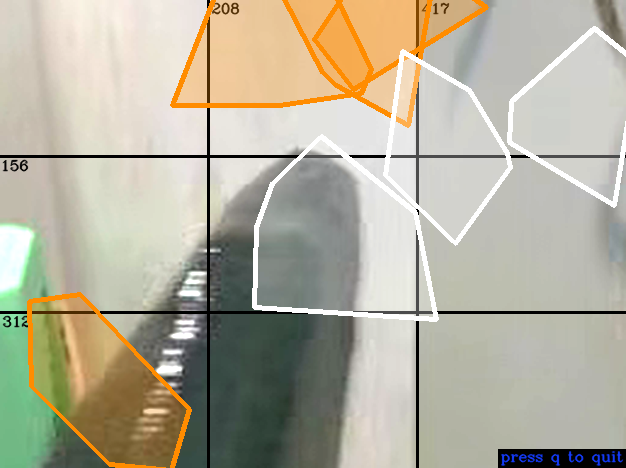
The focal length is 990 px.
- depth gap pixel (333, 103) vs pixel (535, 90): 102 mm
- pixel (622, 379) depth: 130 mm
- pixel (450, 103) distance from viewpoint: 174 mm
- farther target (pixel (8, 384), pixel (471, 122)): Pixel (8, 384)
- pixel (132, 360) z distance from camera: 68 mm
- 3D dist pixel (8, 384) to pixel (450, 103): 802 mm
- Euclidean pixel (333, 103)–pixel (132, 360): 182 mm
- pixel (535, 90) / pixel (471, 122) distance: 24 mm
